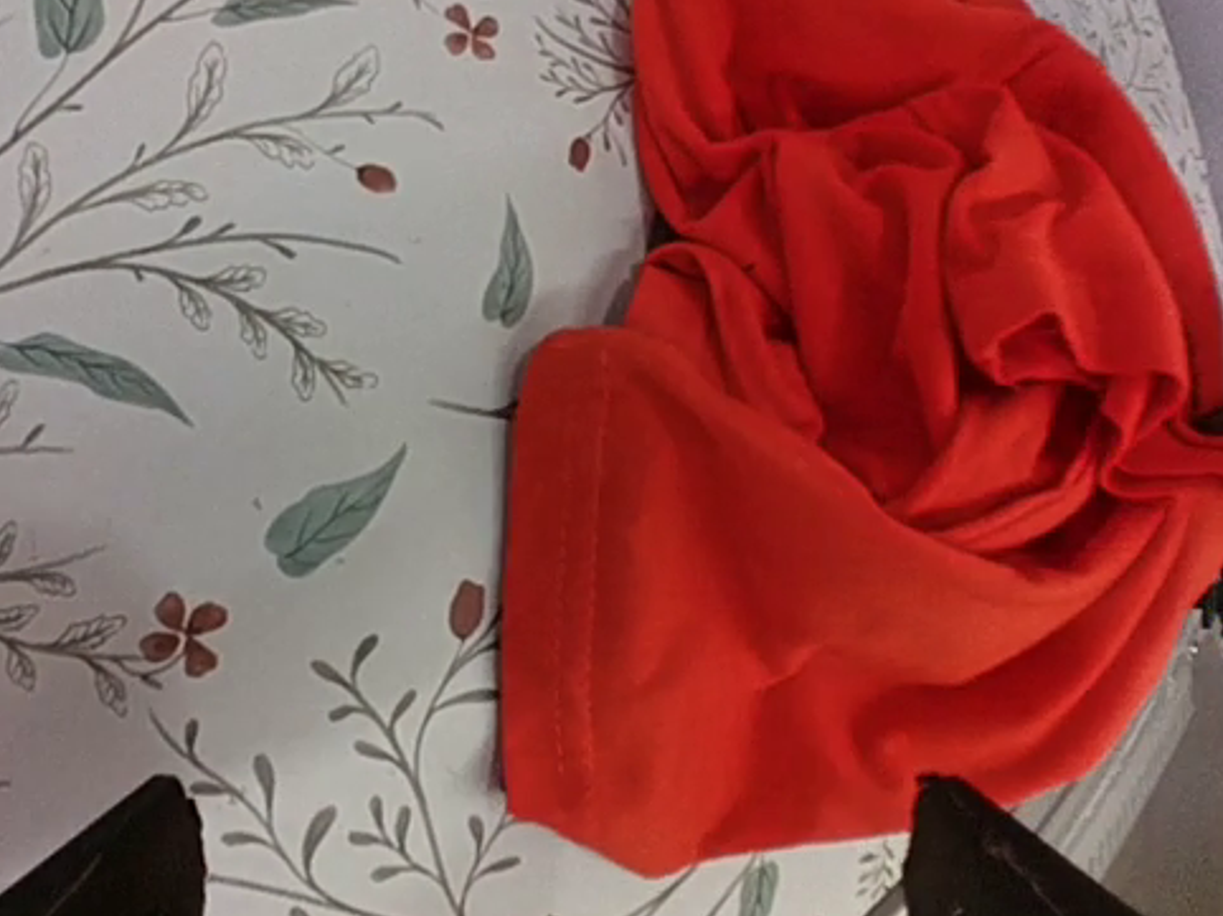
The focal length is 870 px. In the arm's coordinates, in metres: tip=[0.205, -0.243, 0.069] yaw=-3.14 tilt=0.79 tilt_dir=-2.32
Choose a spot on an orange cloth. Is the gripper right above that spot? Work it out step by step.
Orange cloth: at (876, 518)
Spot straight below the gripper: (350, 710)
Gap right in the picture ≈ 0.074 m
Gap up in the picture ≈ 0.035 m
Picture right, in the arm's axes = (cos(yaw), sin(yaw)) = (cos(-3.14), sin(-3.14)) = (-1.000, -0.002)
Picture up, in the arm's axes = (-sin(yaw), cos(yaw)) = (0.002, -1.000)
Move = gap right · picture right + gap up · picture up = 0.074 · (-1.000, -0.002) + 0.035 · (0.002, -1.000) = (-0.074, -0.035) m
Goal = tip + move = (0.205, -0.243) + (-0.074, -0.035) = (0.131, -0.278) m
Distance to move = √((-0.074)² + (-0.035)²) = 0.082 m
Lined up (within 0.02 m)? 0.082 ≥ 0.02, so no
